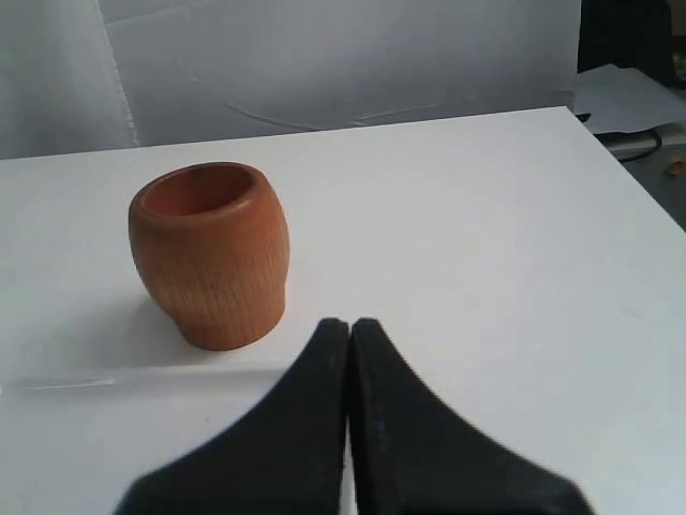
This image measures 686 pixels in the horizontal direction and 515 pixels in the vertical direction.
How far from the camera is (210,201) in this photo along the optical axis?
0.394 m

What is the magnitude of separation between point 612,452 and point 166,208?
0.313 metres

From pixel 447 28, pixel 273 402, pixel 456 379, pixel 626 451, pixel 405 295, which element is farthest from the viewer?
pixel 447 28

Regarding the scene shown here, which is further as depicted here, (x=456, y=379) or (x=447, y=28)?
(x=447, y=28)

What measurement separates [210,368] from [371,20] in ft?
1.812

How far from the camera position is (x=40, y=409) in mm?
351

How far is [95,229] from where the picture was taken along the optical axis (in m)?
0.548

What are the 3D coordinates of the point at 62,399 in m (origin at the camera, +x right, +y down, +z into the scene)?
(-0.186, 0.110, 0.356)

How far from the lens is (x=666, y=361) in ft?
1.112

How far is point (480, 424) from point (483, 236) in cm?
19.8

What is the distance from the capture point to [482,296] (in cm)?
40.5

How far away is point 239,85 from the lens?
2.535 feet

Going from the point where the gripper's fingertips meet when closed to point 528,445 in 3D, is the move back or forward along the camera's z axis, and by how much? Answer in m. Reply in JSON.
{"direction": "forward", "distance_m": 0.179}

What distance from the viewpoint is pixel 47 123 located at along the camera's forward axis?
0.765 meters

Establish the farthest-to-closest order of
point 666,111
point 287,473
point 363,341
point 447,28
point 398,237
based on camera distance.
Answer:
point 666,111, point 447,28, point 398,237, point 363,341, point 287,473

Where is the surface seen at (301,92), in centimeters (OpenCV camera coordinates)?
(-5.9, -21.1, 78.3)

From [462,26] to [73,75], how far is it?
54.2 cm

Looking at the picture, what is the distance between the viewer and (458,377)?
0.343m

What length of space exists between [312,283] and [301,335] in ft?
0.197

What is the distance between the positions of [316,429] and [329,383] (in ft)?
0.052

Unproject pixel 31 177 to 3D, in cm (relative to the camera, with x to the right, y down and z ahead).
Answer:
(-39.0, -7.3, 67.1)

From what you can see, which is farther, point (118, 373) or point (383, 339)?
point (118, 373)

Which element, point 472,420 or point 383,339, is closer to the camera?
point 383,339

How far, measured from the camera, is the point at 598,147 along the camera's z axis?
0.592m

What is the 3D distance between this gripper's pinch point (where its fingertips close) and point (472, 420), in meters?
0.224

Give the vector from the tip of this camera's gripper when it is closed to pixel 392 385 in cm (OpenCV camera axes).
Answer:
(0.7, -1.0, -3.5)

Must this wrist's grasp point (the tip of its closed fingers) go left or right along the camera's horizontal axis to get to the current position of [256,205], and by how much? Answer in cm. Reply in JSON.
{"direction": "left", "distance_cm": 5.6}
